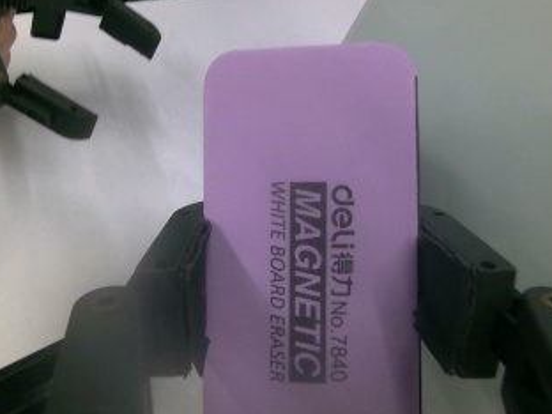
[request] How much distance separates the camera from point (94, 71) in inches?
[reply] 12.7 in.
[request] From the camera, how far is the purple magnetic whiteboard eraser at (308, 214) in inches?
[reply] 3.3 in.
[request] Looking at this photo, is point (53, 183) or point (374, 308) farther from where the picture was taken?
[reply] Point (53, 183).
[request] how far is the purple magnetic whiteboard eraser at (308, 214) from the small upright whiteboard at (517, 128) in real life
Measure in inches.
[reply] 2.5 in.
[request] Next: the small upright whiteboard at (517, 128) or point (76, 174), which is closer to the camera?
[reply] The small upright whiteboard at (517, 128).
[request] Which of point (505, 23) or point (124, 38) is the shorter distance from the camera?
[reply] Point (505, 23).
